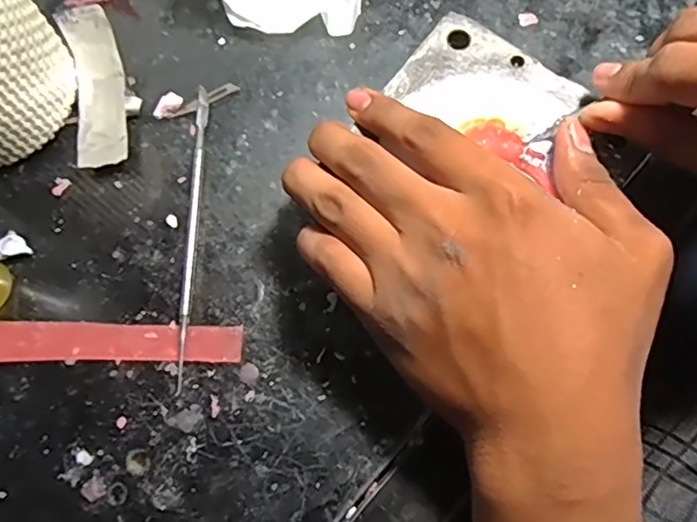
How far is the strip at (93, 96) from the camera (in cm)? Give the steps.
Endpoints: (85, 4), (109, 166)
Physical size ≈ 8.6 cm
Apparent size = √((109 − 85)² + (166 − 4)²) = 164 px
Focal length ≈ 590 px
Distance = focal length × physical size / apparent size = 590 × 8.6 / 164 = 30.9 cm
